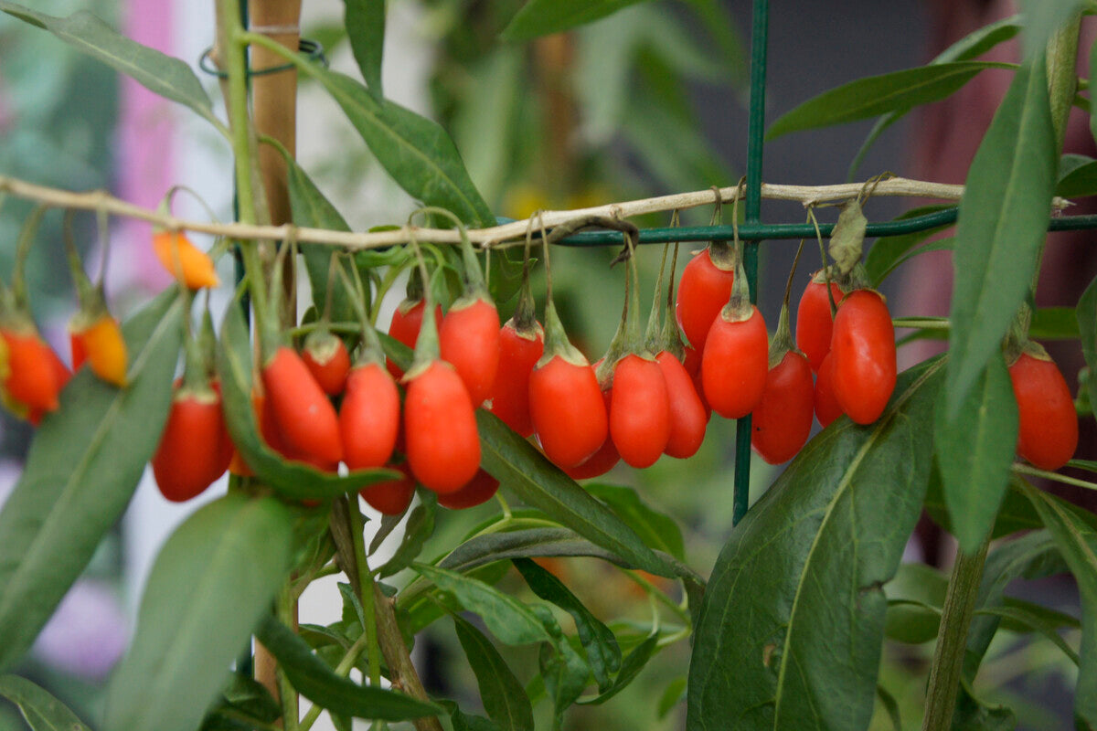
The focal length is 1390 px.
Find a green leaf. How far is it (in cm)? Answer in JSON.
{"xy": [998, 227], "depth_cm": 17.2}
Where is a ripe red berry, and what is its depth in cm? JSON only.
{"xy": [863, 355], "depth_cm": 19.5}
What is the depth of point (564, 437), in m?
0.19
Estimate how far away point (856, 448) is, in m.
0.20
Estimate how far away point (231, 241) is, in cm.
18.3
